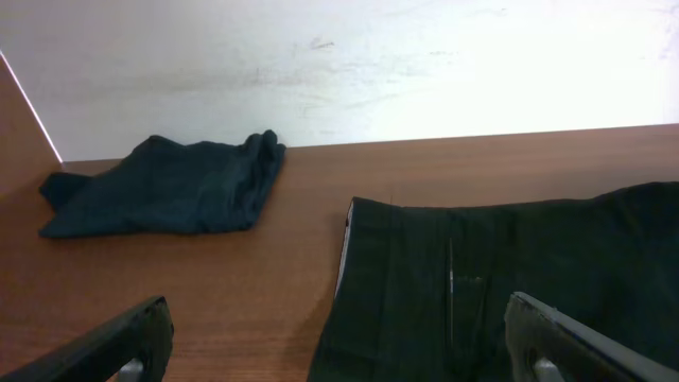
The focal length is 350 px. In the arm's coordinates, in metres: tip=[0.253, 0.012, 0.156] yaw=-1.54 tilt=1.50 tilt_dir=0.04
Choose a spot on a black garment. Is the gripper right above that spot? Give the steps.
Black garment: at (180, 189)
Spot straight below the gripper: below the picture
Offset right in the picture ≈ -0.233 m
Offset up in the picture ≈ 0.348 m
Picture right, in the arm's axes = (cos(yaw), sin(yaw)) = (cos(-1.54), sin(-1.54)) = (0.031, -1.000)
Picture up, in the arm's axes = (-sin(yaw), cos(yaw)) = (1.000, 0.031)
Move = offset right × picture right + offset up × picture up = -0.233 × (0.031, -1.000) + 0.348 × (1.000, 0.031) = (0.341, 0.244) m
Target = tip + move = (0.253, 0.012) + (0.341, 0.244) = (0.594, 0.256) m
Distance to move = √(0.341² + 0.244²) = 0.419 m
Lined up (within 0.02 m)? 0.419 ≥ 0.02, so no
